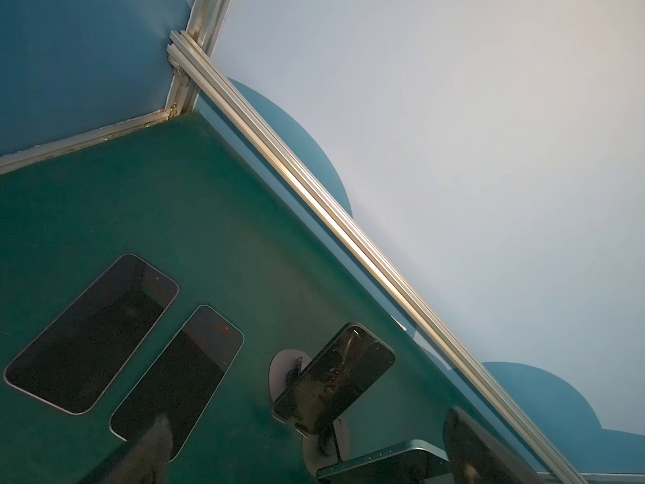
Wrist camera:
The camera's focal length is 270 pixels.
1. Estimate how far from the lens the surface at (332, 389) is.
The distance from the camera to the surface at (332, 389) comes out to 29.4 cm.
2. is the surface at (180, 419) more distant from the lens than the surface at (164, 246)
no
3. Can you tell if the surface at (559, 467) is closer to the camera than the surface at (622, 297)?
no
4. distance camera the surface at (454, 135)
In this image, the depth of the surface at (454, 135) is roughly 40.4 cm.
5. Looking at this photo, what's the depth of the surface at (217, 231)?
The distance between the lens and the surface at (217, 231) is 39.6 cm.
